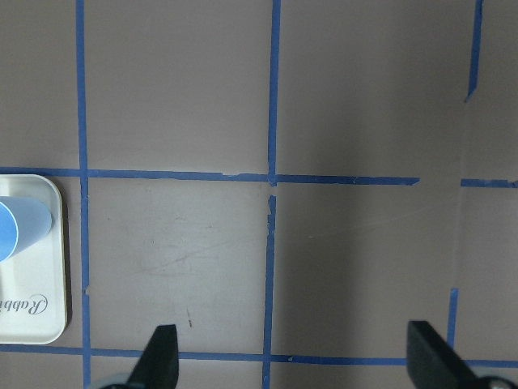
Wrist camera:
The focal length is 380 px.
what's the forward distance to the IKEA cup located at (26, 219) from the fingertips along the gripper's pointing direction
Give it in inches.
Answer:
10.2 in
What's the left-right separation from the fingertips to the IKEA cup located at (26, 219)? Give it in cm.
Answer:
27.8 cm to the left
